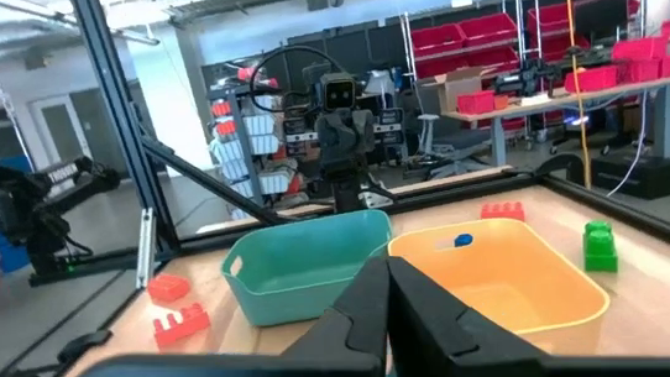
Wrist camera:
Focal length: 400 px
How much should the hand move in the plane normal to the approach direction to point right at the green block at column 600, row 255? right: 26.5 centimeters; down: 14.9 centimeters
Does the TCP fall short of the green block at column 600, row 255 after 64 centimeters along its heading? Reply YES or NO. NO
